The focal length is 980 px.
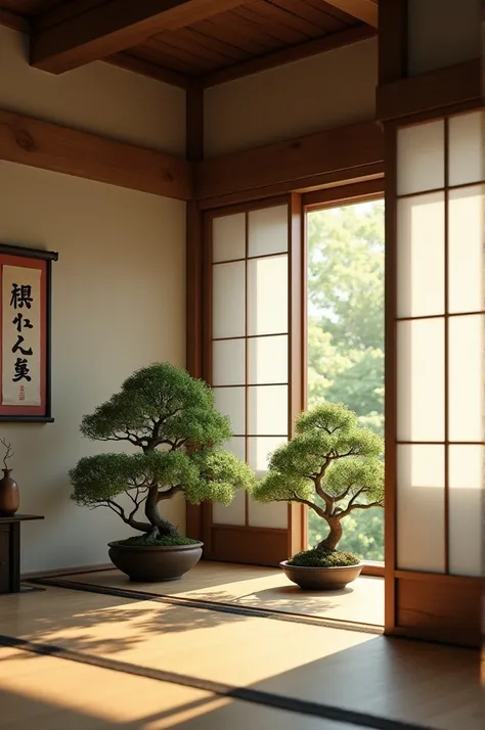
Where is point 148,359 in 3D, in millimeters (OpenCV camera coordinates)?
(-611, -37, 6402)

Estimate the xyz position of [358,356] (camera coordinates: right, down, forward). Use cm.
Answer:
(152, -11, 1281)

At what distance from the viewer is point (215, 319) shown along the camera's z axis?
21.7 ft

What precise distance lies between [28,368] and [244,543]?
5.94 ft

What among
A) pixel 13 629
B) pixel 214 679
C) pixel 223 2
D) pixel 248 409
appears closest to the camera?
pixel 214 679

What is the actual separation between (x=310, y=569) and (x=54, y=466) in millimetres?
1695

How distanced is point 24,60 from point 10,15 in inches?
10.2

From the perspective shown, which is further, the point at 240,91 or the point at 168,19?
the point at 240,91

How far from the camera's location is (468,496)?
152 inches

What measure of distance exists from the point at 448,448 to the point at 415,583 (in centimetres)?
57

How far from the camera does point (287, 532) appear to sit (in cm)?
608

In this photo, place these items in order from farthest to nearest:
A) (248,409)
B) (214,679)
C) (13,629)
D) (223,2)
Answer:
1. (248,409)
2. (223,2)
3. (13,629)
4. (214,679)

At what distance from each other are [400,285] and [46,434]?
2573 mm

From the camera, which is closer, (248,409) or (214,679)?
(214,679)

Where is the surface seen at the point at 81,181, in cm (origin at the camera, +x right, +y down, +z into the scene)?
(-100, -114, 607)

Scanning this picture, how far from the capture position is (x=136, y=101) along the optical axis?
645 cm

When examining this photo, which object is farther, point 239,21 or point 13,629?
point 239,21

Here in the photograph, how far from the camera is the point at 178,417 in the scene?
219 inches

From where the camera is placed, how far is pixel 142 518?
627 centimetres

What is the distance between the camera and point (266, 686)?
3178 mm

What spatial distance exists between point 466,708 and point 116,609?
6.80ft

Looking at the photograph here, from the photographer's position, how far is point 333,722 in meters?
2.80

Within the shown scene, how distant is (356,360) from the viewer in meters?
12.8
